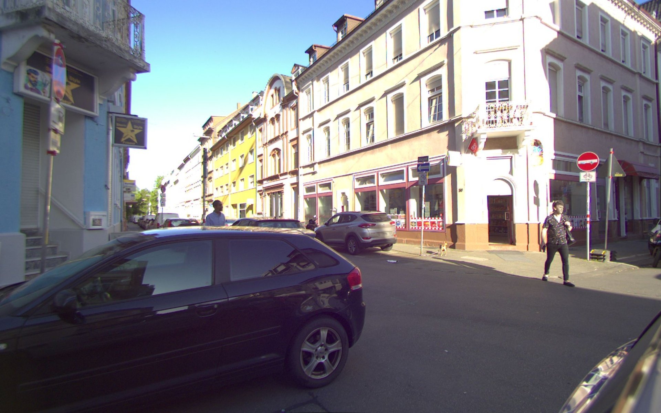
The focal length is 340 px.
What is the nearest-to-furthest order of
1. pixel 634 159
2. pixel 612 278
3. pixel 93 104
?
1. pixel 93 104
2. pixel 612 278
3. pixel 634 159

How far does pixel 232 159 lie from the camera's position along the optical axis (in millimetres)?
43853

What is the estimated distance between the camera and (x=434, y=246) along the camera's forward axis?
14175 mm

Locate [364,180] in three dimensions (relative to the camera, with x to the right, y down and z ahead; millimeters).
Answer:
(2352, -1285, 20975)

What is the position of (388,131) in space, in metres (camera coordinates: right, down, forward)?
(3.18, -3.52, 17.56)

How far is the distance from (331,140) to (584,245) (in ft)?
47.4

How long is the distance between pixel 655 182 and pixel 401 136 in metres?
15.2

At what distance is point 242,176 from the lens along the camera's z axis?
3975cm

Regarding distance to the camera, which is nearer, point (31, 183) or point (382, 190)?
point (31, 183)

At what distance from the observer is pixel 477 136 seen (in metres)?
13.3

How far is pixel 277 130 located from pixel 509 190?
21654 millimetres

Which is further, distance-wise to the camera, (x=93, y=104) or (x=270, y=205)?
(x=270, y=205)

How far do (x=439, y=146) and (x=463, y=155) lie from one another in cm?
139

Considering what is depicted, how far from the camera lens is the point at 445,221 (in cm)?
1439

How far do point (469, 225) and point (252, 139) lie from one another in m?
27.9

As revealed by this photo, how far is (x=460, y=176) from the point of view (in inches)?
536

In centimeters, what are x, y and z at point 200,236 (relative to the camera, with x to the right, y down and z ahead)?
(-107, 28, 292)

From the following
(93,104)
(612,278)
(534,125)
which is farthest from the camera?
(534,125)

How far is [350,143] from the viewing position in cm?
2041

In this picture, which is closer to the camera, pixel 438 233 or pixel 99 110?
pixel 99 110

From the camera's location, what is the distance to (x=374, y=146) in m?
18.5

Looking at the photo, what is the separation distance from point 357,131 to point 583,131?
1062 cm

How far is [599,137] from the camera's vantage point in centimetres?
1541
